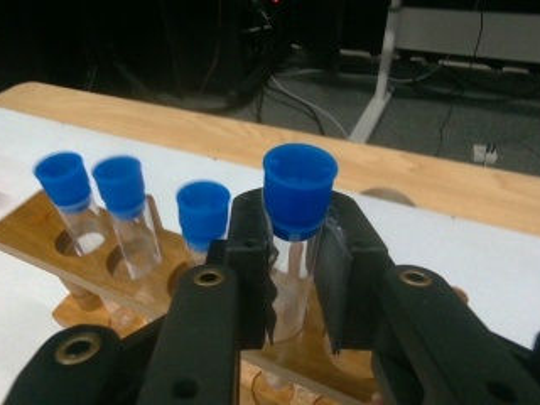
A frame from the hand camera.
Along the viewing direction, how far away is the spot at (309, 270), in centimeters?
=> It's roughly 8.6 centimeters from the lens.
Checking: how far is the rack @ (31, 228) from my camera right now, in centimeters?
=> Approximately 16.0 centimeters.
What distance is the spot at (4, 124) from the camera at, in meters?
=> Its depth is about 0.406 meters.
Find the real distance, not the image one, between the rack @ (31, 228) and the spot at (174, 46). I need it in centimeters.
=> About 141.0 centimeters, straight-line.
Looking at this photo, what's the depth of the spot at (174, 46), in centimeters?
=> Maybe 140.0 centimeters.
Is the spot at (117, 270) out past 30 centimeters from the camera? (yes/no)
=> No.
